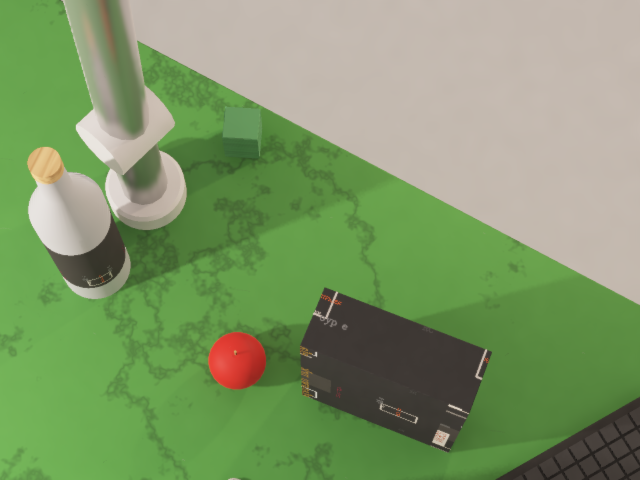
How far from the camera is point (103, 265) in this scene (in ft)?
4.487

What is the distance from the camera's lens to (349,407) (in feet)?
4.532

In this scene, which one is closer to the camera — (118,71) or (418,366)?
(118,71)

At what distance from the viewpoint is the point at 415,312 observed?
144.9 cm

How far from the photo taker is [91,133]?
4.192 feet

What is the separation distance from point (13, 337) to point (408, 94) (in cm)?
130.8

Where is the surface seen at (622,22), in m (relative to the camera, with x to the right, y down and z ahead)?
(0.611, -0.439, 2.629)

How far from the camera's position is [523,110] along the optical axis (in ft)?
8.410

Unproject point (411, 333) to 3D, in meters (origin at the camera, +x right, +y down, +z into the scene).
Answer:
(0.086, 0.088, 1.225)

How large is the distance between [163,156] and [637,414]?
1.948ft

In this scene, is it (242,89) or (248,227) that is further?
(242,89)

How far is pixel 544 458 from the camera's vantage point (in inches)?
54.37

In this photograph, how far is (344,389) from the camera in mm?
1314

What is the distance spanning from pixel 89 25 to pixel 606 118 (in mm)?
1692

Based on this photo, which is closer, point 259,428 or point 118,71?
point 118,71

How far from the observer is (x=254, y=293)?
1.456m

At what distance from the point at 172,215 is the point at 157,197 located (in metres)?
0.031
